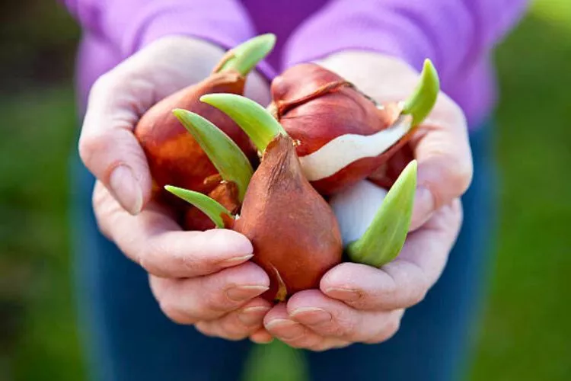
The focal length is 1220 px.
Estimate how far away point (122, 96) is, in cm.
48.1
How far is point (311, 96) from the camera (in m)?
0.446
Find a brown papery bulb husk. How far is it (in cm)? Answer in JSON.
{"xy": [288, 223], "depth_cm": 41.7}
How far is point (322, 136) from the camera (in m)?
0.441
